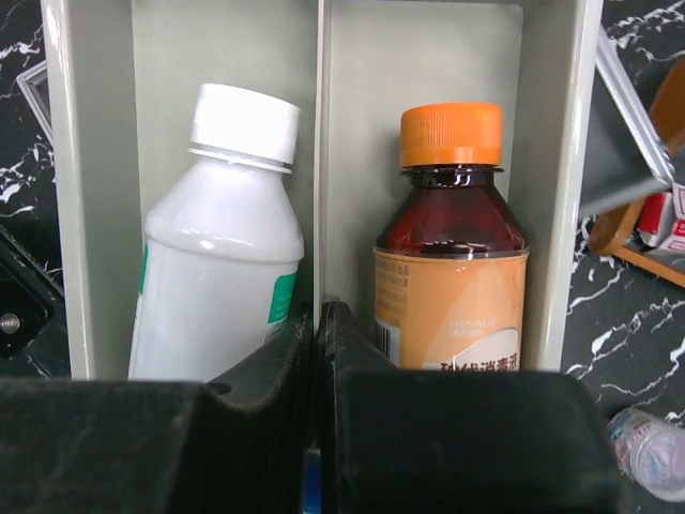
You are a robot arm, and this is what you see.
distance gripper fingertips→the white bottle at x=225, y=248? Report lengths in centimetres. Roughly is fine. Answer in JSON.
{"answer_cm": 5}

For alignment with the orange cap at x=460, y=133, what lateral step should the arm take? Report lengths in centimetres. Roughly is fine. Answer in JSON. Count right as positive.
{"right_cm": 4}

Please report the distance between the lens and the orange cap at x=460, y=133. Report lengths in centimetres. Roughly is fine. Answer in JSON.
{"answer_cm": 11}

